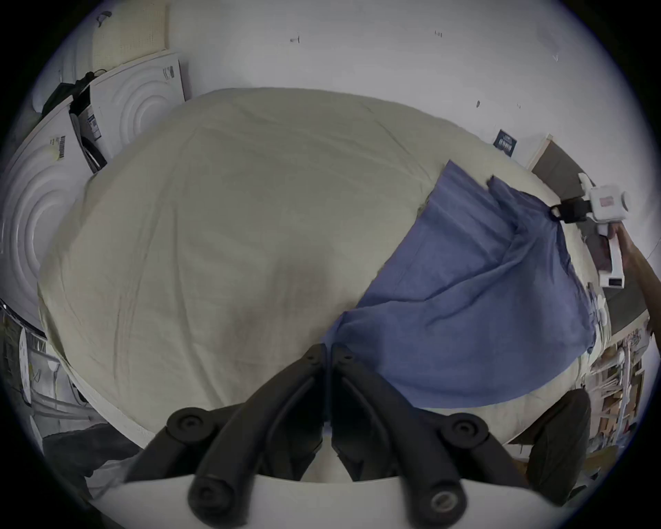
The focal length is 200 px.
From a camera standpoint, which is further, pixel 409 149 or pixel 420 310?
pixel 409 149

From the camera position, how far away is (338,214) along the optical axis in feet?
0.663

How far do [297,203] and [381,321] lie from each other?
5.77 inches

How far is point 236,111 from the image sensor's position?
1.223 feet

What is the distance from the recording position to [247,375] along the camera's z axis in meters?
0.119

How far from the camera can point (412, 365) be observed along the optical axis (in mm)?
138

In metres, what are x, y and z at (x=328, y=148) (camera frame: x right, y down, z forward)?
(-0.004, -0.185, 0.275)

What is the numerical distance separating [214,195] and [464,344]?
319 mm

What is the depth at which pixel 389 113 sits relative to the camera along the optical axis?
1.623ft

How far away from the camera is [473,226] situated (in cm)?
22.7

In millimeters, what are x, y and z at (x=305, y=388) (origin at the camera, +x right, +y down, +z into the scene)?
(-11, 52, 72)

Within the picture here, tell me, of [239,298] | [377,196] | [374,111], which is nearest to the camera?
[239,298]

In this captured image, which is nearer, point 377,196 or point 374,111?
point 377,196

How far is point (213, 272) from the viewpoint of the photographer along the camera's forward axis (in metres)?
0.155

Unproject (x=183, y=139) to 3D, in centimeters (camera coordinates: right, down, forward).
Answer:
(-31.8, -27.1, 28.3)

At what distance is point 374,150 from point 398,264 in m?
0.224

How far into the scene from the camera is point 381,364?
0.134m

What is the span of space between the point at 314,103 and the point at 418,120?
0.369m

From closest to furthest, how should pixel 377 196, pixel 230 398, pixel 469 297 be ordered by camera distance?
1. pixel 230 398
2. pixel 469 297
3. pixel 377 196

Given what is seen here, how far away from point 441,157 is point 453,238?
25.6cm

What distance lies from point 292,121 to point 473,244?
40.6 centimetres

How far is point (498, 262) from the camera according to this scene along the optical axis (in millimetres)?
201
